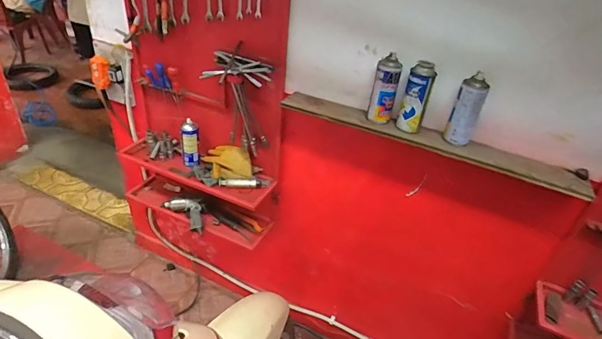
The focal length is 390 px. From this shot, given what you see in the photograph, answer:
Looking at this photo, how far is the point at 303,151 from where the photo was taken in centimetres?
125.0

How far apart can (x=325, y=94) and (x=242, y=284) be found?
1.03 meters

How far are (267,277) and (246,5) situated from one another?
3.511 ft

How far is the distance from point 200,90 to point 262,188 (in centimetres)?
38.6

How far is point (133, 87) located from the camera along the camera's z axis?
1.45m

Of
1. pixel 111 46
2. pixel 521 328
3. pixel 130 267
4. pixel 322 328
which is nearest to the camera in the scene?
pixel 521 328

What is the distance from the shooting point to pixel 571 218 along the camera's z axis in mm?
965

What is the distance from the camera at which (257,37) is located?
1116mm

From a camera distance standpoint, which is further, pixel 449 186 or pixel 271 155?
pixel 271 155

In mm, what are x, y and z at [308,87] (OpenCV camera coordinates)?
(22, -249, 1183)

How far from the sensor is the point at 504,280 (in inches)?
47.39

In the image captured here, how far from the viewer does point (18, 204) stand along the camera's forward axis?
2107 millimetres

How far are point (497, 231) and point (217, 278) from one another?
1.24m

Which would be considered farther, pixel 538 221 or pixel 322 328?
pixel 322 328

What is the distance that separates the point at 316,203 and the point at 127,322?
38.20 inches

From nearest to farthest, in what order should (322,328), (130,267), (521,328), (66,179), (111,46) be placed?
(521,328), (111,46), (322,328), (130,267), (66,179)

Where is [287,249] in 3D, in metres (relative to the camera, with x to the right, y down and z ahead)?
(-0.053, 0.317, 1.535)

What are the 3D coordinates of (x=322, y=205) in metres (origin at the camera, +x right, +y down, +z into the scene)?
(0.075, 0.125, 1.361)

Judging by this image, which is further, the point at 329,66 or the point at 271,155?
the point at 271,155

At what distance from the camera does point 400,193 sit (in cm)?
120.6

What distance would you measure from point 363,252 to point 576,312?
634mm

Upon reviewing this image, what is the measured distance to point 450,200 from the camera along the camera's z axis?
1131mm

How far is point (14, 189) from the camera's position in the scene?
2.23 metres
